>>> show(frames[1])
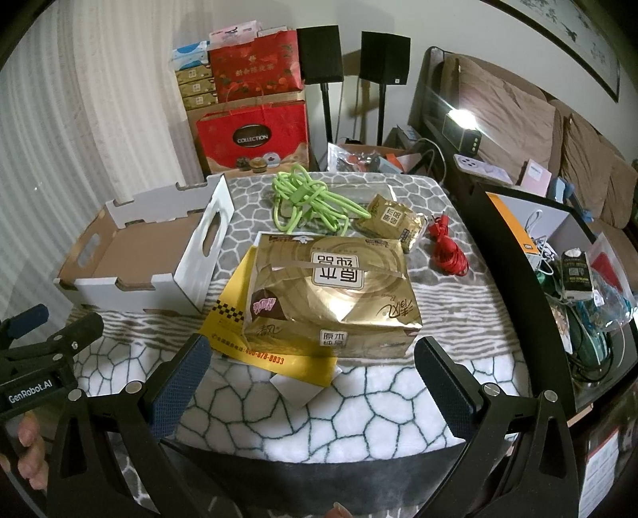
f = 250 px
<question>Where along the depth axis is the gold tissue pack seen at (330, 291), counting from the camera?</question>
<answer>Looks like 16.8 cm.</answer>
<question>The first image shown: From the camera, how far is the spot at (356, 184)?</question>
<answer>Approximately 36.9 cm.</answer>
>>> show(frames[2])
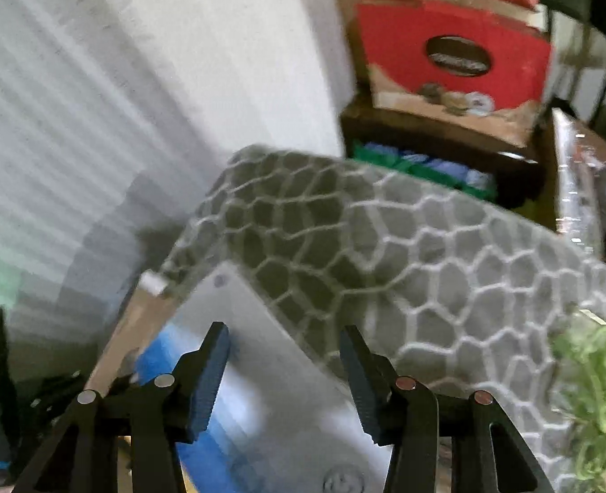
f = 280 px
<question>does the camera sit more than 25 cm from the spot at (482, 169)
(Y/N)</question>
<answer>Y</answer>
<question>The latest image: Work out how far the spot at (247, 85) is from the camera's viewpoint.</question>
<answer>Maybe 28.3 cm.</answer>
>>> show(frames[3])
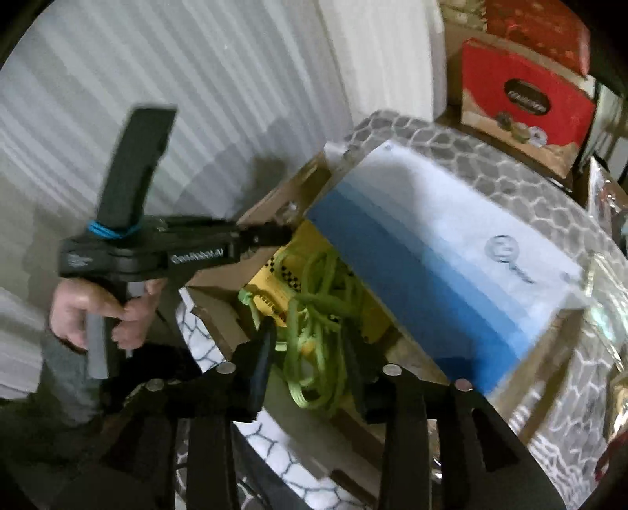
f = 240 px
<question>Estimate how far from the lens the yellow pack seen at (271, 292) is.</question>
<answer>Estimated at 20.8 cm.</answer>
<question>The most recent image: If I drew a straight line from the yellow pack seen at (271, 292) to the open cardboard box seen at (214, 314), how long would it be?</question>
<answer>It's about 5.5 cm.</answer>
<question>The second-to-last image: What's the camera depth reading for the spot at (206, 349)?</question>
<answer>Estimated at 9.3 cm.</answer>
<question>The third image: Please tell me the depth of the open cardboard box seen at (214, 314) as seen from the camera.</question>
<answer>Close to 17.2 cm.</answer>
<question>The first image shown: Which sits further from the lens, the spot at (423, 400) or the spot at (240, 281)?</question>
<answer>The spot at (240, 281) is further away.</answer>
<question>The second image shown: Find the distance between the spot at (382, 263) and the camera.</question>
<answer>The camera is 18.3 cm from the spot at (382, 263).</answer>
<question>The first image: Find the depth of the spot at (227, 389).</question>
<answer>Looks like 17.9 cm.</answer>
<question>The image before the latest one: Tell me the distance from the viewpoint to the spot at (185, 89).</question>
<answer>Its depth is about 22.1 cm.</answer>
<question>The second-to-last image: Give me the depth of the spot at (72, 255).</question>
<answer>Roughly 32.7 cm.</answer>
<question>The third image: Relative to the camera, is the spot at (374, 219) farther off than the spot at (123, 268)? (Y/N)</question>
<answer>Y</answer>
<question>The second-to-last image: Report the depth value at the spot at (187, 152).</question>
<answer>Maybe 33.7 cm.</answer>
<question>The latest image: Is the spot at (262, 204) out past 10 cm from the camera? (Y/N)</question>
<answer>Y</answer>
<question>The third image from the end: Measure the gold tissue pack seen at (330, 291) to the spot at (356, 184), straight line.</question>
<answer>Estimated: 25.4 cm.</answer>
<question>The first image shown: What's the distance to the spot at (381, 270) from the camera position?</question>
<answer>Roughly 18.3 cm from the viewpoint.</answer>
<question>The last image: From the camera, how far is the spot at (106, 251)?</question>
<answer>Around 9.1 cm.</answer>
